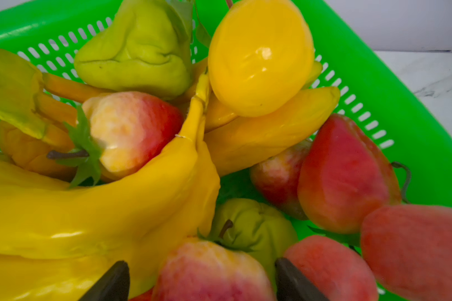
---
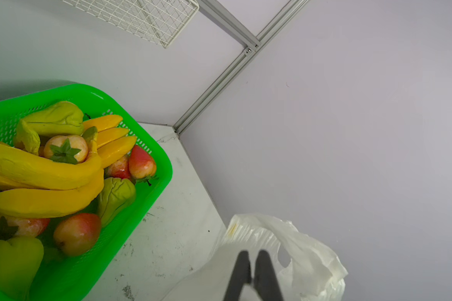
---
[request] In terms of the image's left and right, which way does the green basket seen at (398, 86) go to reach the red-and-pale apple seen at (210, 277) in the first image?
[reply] left
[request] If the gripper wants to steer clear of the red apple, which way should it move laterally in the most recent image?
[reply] right
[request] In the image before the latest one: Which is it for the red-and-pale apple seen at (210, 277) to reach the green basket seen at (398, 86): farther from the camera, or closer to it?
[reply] farther
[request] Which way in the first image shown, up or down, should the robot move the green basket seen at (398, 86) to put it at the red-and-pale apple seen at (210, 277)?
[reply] down
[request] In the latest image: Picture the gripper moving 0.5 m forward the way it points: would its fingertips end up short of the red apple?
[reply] no
